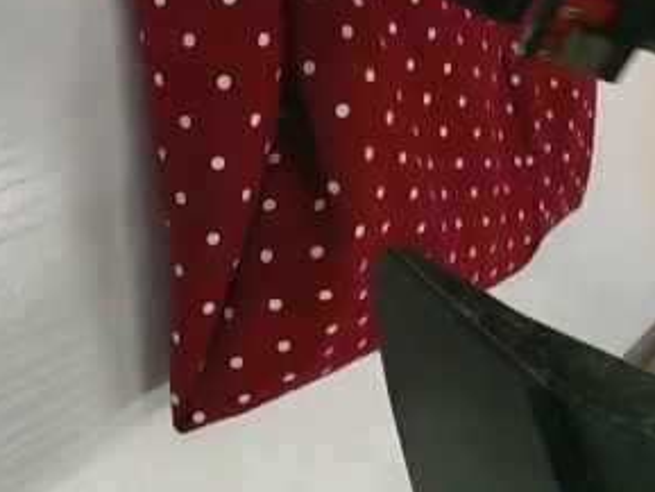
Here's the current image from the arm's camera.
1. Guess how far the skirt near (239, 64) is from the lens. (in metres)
Approx. 0.21 metres
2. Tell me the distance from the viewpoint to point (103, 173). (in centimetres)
Approx. 21 centimetres
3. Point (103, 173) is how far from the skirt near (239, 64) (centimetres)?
Approx. 4 centimetres
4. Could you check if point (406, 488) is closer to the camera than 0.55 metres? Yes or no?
Yes
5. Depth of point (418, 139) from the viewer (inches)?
Approx. 11 inches
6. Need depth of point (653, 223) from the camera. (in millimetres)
Approx. 527 millimetres
